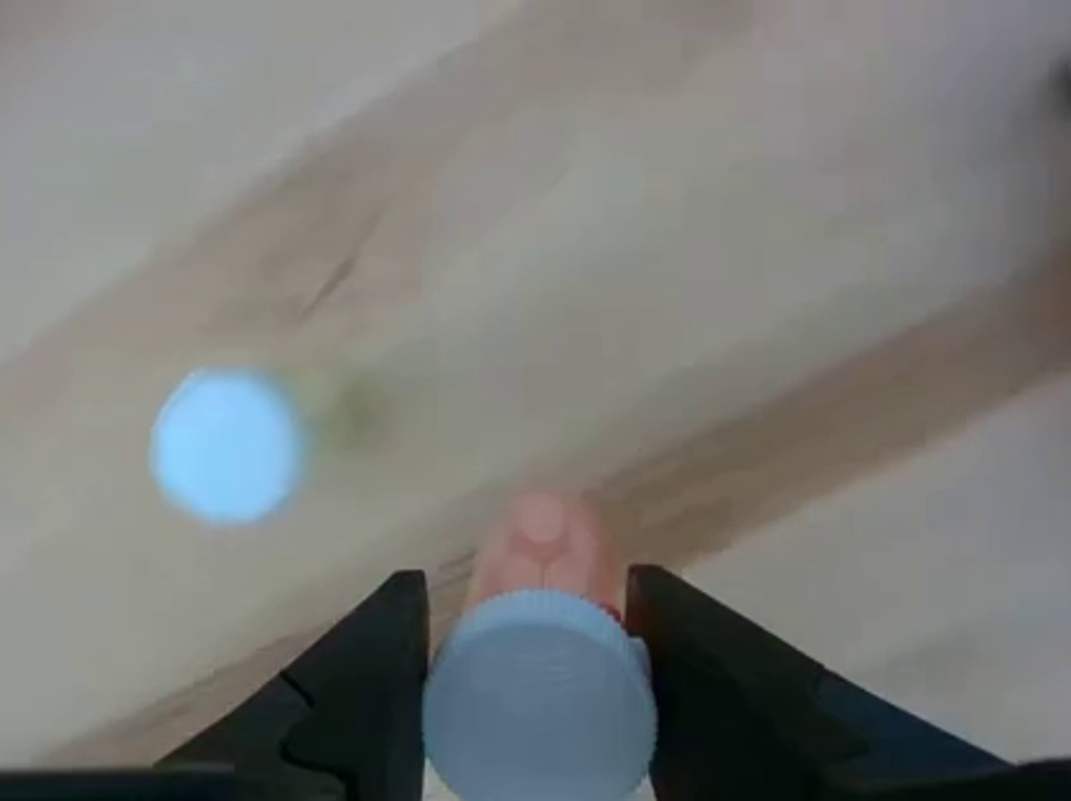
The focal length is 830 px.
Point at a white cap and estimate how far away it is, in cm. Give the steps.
Pixel: (543, 713)
Edges: (426, 709), (655, 709)
Apparent size = 655 - 426 = 229 px
Real size ≈ 2.3 cm
Depth = focal length * real size / apparent size = 830 * 2.3 / 229 = 8.3 cm
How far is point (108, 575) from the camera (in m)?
0.22
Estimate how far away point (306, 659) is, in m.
0.08
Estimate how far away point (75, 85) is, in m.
0.19
